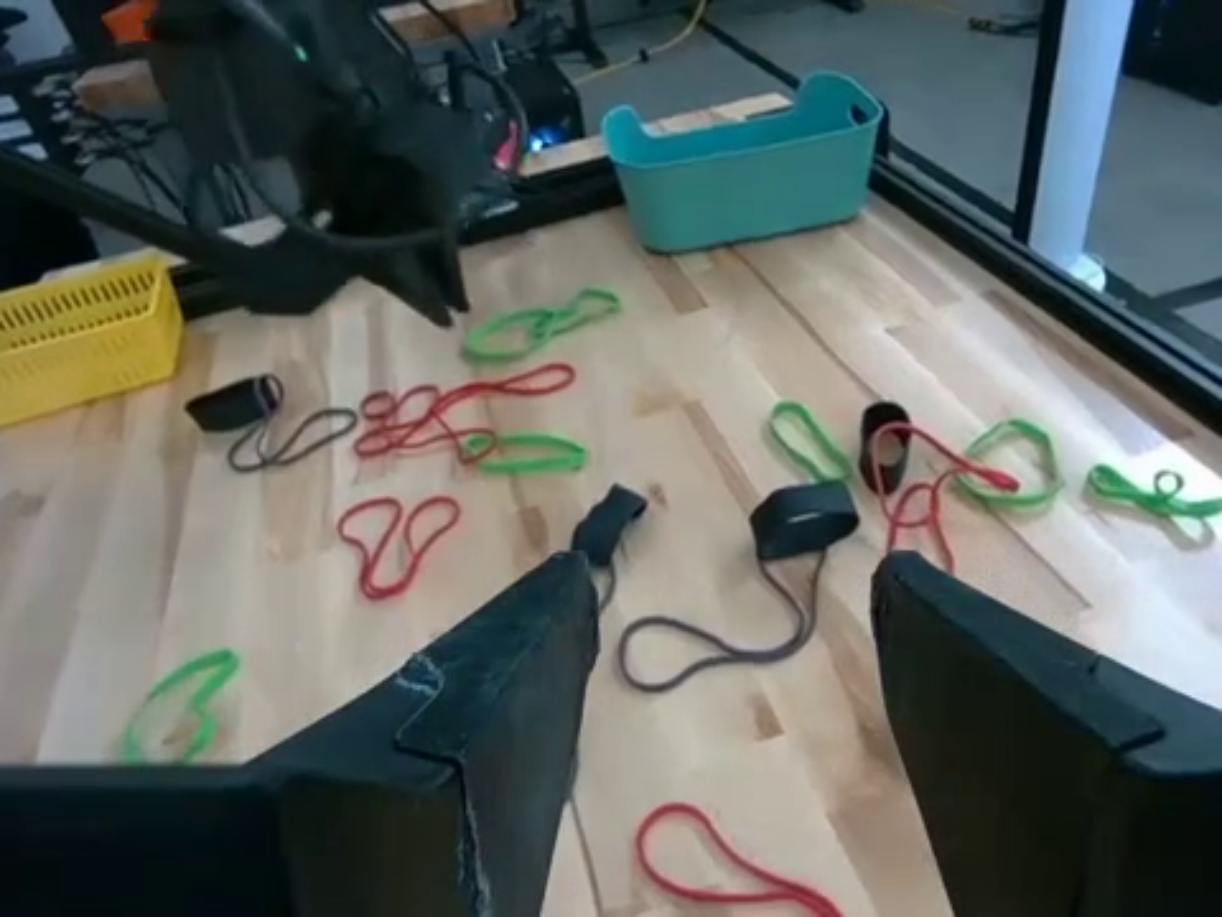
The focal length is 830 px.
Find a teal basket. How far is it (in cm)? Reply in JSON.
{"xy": [765, 177], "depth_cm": 59.3}
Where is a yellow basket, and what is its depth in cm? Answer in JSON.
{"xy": [64, 342], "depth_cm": 54.7}
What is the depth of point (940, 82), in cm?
294.8
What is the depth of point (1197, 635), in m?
0.335
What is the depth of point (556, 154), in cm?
78.1
